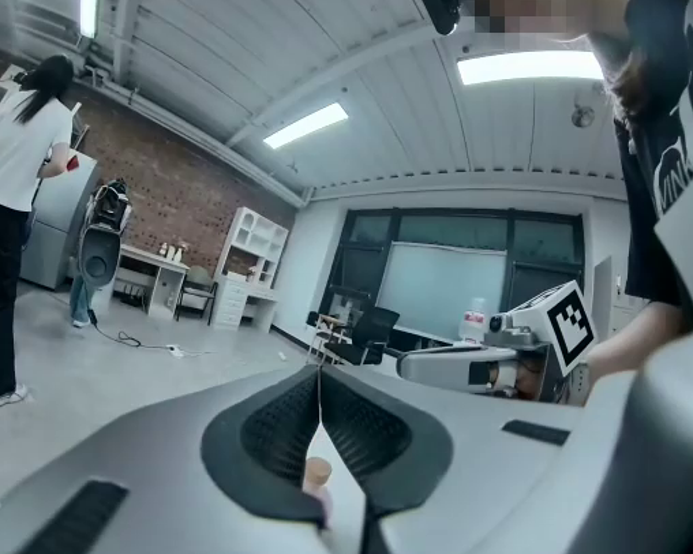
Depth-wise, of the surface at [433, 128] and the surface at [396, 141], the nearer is the surface at [433, 128].
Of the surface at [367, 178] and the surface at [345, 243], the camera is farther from the surface at [345, 243].
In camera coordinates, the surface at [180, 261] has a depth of 8 feet.
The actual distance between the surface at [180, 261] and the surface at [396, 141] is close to 11 feet.
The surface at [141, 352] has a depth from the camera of 4 feet.
